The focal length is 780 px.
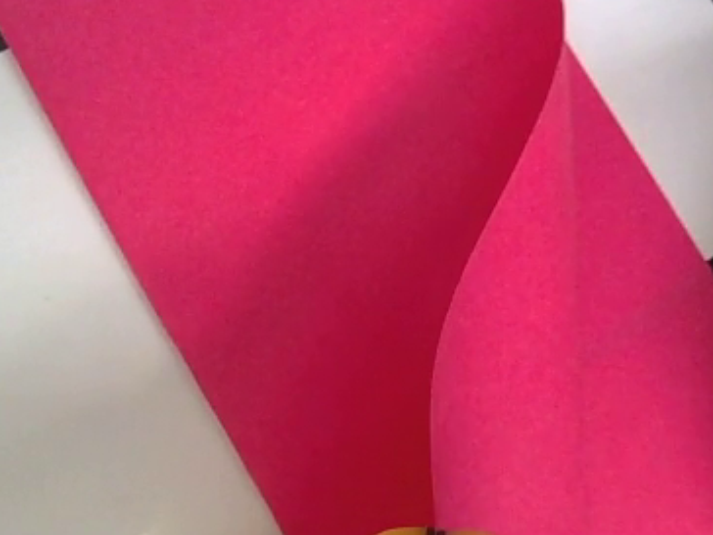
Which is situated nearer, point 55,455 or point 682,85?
point 55,455

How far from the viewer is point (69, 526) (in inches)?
4.82

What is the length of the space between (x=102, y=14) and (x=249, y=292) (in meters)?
0.057

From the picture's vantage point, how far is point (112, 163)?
13.6 centimetres

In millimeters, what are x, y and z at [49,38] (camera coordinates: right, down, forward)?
(-53, -40, 140)

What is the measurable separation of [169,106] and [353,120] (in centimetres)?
3.3

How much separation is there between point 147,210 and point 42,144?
21mm

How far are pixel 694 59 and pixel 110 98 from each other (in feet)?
0.379

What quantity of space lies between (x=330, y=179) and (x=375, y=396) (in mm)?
40

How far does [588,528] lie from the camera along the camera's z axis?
128 millimetres

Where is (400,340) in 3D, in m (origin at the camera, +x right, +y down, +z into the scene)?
(0.008, 0.013, 0.136)

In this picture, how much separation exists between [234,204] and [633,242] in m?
0.075

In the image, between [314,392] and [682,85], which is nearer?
[314,392]

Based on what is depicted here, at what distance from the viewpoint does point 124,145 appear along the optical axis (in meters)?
0.137

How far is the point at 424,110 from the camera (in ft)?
0.480

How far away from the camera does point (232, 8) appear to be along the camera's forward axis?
14.6 cm

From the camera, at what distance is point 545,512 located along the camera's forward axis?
0.119m

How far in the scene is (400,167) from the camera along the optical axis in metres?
0.143

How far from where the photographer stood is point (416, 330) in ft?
0.448

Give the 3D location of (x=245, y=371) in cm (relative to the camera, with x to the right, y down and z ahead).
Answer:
(-1.8, 1.7, 13.1)
